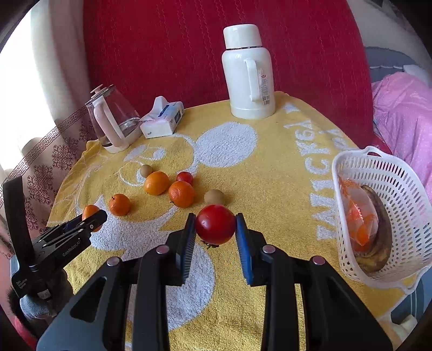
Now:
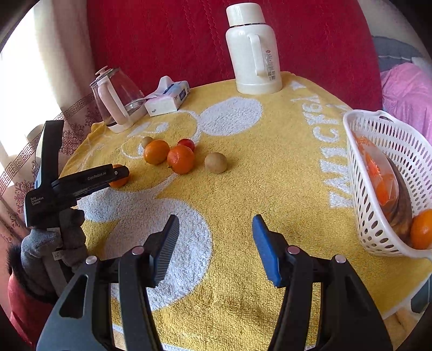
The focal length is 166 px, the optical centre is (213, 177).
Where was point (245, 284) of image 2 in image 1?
[243, 306]
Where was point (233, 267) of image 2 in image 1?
[234, 294]
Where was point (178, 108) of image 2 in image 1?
[174, 132]
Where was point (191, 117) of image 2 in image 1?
[187, 144]
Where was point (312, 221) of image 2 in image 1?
[300, 253]
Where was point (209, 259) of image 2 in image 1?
[213, 287]
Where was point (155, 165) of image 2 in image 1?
[155, 195]
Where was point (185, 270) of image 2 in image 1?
[192, 297]
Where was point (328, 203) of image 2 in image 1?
[315, 236]
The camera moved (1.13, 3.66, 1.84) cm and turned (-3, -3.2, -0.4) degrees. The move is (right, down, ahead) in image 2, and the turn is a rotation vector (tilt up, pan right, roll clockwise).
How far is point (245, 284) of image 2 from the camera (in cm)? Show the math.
Same point in image 1: (243, 306)
Lens distortion: too large to triangulate
Depth by eye ≈ 11.9 cm
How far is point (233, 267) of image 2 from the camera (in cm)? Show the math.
Same point in image 1: (234, 294)
Lens distortion: too large to triangulate
Depth by eye ≈ 13.2 cm
